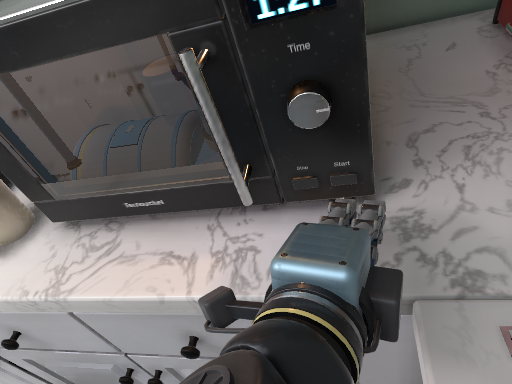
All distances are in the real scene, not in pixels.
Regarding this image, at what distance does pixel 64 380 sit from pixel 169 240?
26.45 inches

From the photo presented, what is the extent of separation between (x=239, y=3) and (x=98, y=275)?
37.7 centimetres

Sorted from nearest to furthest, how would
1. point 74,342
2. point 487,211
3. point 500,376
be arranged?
point 500,376, point 487,211, point 74,342

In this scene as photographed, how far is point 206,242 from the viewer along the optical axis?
457mm

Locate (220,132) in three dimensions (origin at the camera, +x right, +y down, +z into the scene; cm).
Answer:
(-3.3, -5.6, 32.7)

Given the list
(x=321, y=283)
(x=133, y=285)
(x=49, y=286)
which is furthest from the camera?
(x=49, y=286)

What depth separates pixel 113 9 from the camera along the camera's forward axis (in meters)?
0.303

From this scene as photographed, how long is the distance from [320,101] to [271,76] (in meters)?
0.053

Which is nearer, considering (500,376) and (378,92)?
(500,376)

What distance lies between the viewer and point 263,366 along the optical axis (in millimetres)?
132

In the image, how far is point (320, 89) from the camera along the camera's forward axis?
0.314 metres

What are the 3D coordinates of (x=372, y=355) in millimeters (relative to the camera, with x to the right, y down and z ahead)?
(180, 253, 541)

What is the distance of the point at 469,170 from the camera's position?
0.424m

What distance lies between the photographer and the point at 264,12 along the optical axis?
0.286 metres

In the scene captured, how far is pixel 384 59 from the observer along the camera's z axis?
2.194 ft

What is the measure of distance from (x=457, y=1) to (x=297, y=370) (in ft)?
2.655

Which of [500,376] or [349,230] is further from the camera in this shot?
[500,376]

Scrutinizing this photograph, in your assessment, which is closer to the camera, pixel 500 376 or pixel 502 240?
pixel 500 376

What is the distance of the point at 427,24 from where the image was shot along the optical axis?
2.372 feet

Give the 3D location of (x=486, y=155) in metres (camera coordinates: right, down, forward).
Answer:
(0.285, -0.045, 0.433)

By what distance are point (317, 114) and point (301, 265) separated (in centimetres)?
16.9

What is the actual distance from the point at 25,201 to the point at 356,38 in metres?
0.648

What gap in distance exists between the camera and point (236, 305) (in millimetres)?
251
